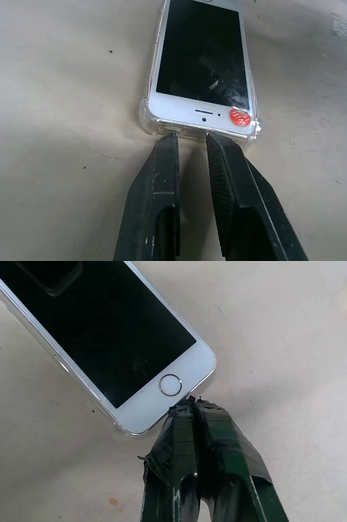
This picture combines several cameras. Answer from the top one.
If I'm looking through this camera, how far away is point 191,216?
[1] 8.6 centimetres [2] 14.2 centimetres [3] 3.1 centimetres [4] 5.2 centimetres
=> [1] 8.6 centimetres
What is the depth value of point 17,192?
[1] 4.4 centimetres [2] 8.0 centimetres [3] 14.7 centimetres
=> [2] 8.0 centimetres
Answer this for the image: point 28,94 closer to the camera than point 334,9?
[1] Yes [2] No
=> [1] Yes
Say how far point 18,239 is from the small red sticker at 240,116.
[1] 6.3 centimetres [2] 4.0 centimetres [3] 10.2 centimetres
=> [3] 10.2 centimetres
